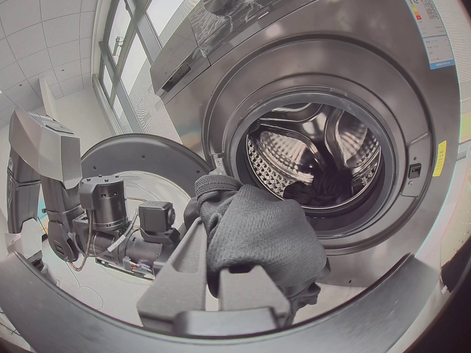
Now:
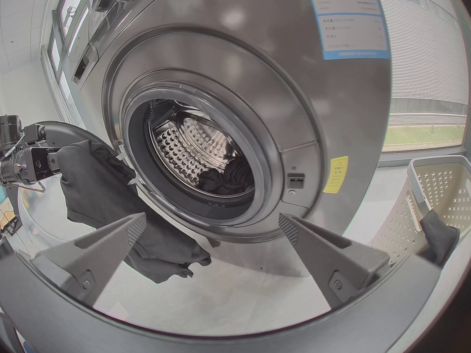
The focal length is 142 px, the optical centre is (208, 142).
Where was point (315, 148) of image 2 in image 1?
[429, 138]
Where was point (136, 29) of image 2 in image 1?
[273, 33]
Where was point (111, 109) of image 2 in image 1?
[213, 120]
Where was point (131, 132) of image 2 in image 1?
[239, 143]
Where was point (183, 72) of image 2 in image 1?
[328, 76]
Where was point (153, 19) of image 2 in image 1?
[297, 25]
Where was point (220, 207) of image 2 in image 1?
[323, 219]
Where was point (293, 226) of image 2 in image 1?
on the gripper
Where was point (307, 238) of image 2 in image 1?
on the gripper
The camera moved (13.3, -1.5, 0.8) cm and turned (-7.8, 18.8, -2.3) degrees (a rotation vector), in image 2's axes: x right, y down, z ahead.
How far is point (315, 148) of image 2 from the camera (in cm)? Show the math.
Same point in image 1: (429, 138)
Lens distortion: too large to triangulate
Estimated depth ≈ 12.6 cm
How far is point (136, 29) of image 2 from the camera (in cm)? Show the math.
Same point in image 1: (273, 33)
Lens distortion: too large to triangulate
Estimated depth ≈ 13.9 cm
